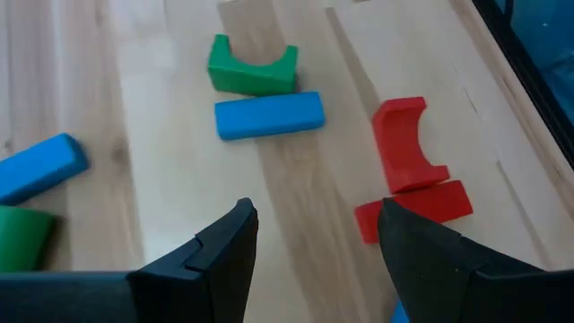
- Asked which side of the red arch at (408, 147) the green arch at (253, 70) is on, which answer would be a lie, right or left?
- right
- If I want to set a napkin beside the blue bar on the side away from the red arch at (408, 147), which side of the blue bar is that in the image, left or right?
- left
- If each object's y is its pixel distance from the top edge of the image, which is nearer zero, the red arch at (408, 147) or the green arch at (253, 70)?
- the green arch
